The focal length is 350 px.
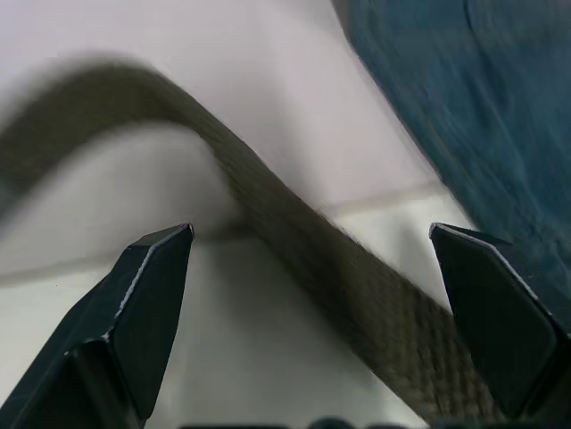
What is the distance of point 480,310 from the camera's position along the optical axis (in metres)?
0.071

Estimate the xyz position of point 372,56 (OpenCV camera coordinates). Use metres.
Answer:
(0.040, -0.068, 0.158)

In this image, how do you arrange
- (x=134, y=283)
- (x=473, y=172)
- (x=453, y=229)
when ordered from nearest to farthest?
(x=134, y=283)
(x=453, y=229)
(x=473, y=172)

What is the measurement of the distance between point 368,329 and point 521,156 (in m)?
0.103

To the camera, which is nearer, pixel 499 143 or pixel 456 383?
pixel 456 383

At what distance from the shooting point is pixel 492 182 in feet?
0.423

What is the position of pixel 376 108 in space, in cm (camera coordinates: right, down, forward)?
(4.0, -4.3, 15.1)

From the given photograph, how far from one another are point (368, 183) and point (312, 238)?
0.157ft

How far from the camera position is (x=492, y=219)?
0.401ft

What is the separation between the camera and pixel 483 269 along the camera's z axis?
71mm

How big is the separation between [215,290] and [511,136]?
12.9cm

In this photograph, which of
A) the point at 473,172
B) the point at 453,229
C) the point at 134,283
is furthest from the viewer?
the point at 473,172

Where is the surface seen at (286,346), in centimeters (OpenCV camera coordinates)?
(0.1, 3.7, 9.5)

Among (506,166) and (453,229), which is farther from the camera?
(506,166)

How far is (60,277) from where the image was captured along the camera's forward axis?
0.104 m

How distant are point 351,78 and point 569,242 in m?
0.105

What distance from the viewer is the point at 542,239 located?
120mm

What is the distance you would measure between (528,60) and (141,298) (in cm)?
19.5

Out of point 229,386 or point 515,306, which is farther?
point 229,386

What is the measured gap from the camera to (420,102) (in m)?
0.145

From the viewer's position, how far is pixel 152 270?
67 mm

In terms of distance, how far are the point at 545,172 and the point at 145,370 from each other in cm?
14.9

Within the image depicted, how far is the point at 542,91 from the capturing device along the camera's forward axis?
0.155m
